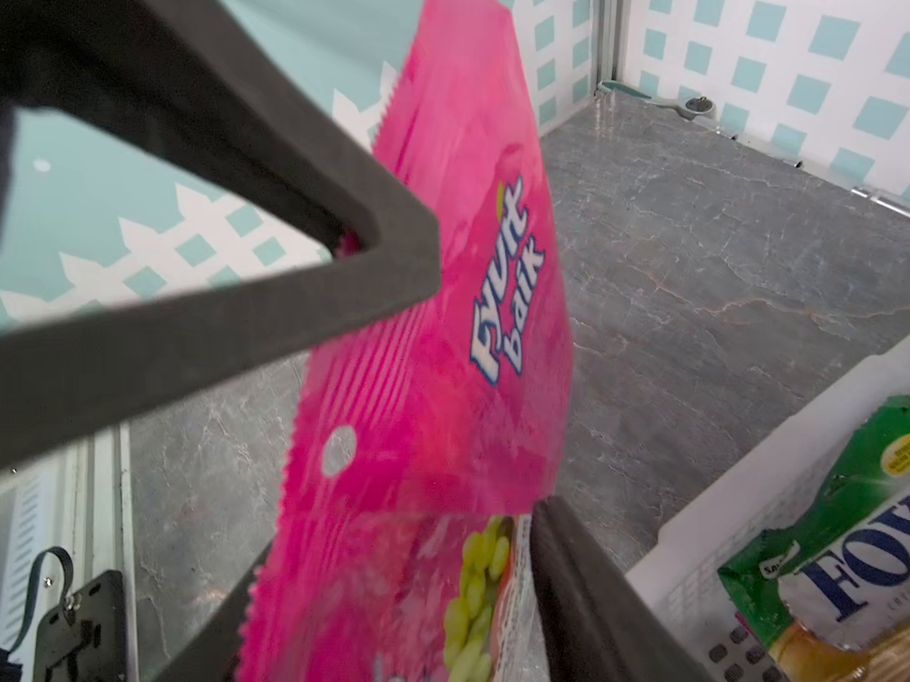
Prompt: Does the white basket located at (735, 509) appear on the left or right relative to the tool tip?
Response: right

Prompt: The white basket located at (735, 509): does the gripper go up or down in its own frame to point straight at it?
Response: down

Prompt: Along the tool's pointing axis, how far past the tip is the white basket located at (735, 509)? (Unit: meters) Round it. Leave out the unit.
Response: 0.07

